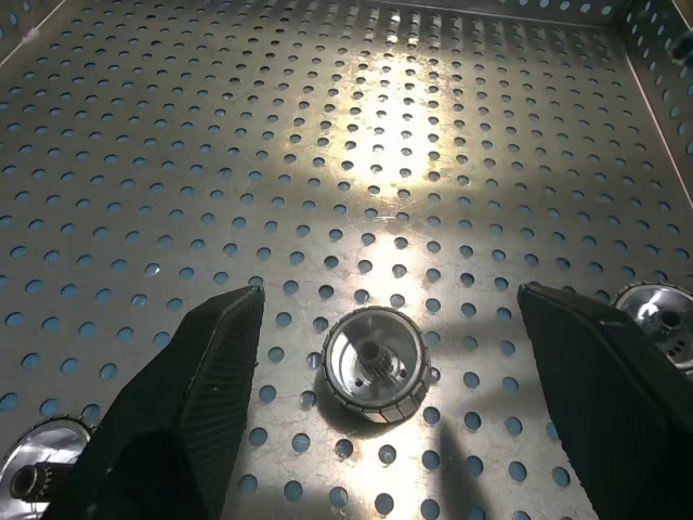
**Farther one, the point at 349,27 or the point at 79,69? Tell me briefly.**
The point at 349,27, it's more distant.

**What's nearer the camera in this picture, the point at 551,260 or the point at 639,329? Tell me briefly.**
The point at 639,329 is the nearer one.

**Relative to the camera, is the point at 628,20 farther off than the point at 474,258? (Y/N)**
Y

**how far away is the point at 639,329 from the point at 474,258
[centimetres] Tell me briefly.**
About 12.1cm, straight-line.

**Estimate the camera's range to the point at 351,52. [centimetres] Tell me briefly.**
Looks like 26.9cm.

